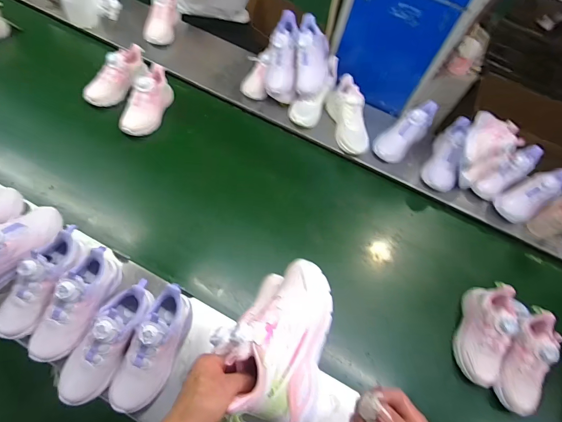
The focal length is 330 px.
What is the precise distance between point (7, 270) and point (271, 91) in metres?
0.788

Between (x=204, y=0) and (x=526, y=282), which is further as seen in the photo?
(x=204, y=0)

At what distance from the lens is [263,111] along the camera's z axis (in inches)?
41.56

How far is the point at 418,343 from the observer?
2.902 feet

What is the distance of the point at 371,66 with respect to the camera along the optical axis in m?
1.056

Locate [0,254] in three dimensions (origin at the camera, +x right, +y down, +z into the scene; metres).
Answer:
(-0.563, 0.087, 0.640)

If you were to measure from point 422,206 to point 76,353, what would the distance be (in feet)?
2.963

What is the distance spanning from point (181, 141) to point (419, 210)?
28.30 inches

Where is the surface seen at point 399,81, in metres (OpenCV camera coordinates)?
(0.362, -0.399, 1.036)

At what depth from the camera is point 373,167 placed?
1.016 m

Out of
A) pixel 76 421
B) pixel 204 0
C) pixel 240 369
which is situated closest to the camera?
pixel 240 369

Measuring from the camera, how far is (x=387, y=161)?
98.2cm

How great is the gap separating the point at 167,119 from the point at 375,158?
646 millimetres

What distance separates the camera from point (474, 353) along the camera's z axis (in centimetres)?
76.7

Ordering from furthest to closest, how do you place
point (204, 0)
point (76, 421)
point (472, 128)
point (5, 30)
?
point (76, 421) > point (204, 0) > point (5, 30) > point (472, 128)

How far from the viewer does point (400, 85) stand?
1.041m

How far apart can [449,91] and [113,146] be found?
3.501 feet

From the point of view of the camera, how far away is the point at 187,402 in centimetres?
35.8

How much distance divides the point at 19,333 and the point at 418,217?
0.975 metres

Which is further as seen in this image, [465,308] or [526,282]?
[526,282]

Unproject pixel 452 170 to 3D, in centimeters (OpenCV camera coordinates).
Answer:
(49.5, -11.7, 98.2)

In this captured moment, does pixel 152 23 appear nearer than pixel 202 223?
No

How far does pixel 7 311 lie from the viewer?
0.611 metres
